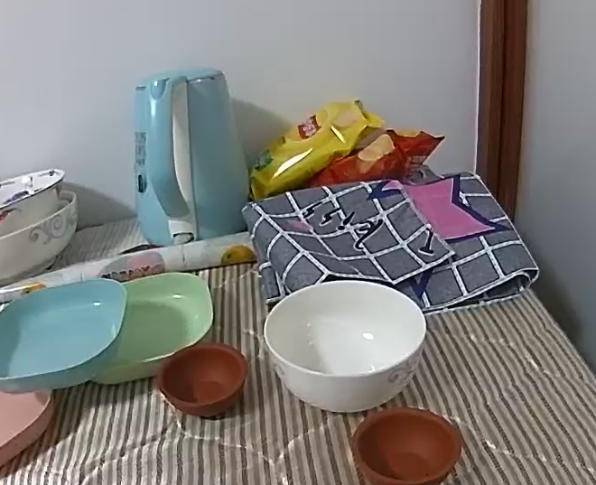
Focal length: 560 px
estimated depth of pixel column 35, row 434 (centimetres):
39.3
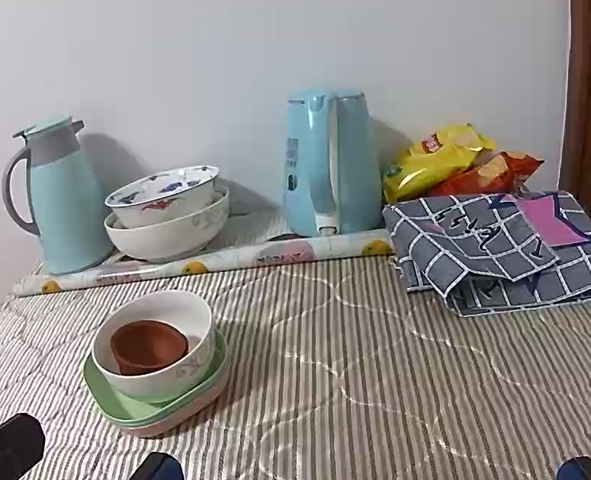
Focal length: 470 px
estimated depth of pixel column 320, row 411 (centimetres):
39.3
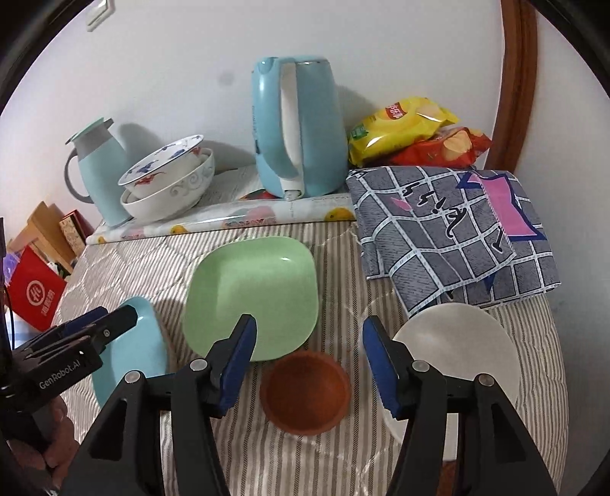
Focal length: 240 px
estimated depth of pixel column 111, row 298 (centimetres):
27.9
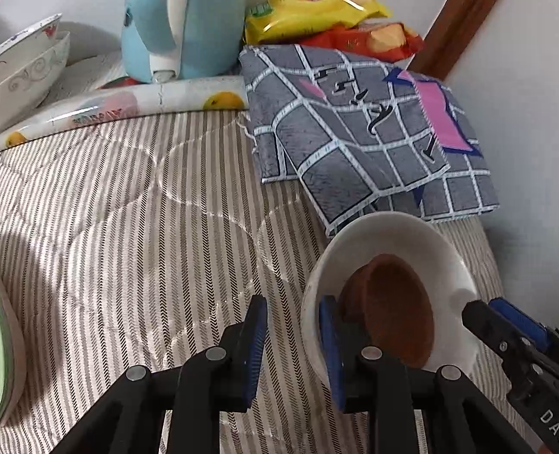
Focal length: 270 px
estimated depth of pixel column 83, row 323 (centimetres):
13.4
